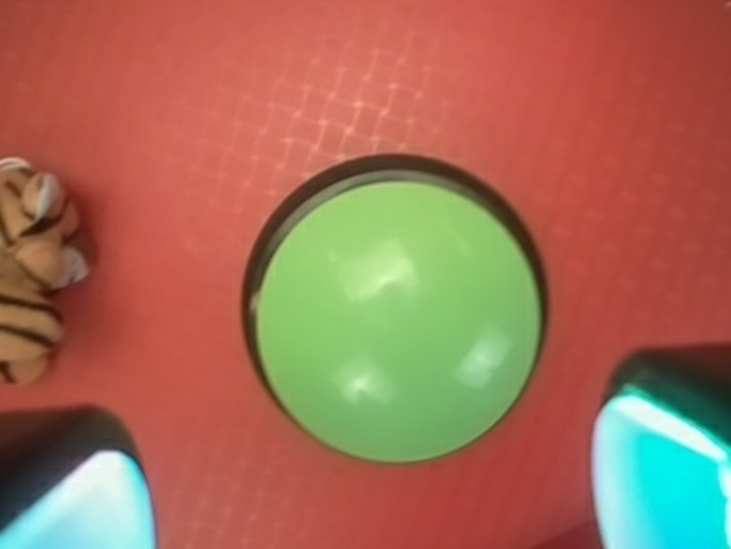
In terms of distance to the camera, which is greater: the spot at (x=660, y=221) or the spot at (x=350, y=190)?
spot at (x=660, y=221)

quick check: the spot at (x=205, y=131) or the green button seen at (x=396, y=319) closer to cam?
green button seen at (x=396, y=319)

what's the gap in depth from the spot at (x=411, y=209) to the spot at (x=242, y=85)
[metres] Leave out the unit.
0.031

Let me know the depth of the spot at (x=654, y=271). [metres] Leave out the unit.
0.181

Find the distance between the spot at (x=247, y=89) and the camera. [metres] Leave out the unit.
0.177

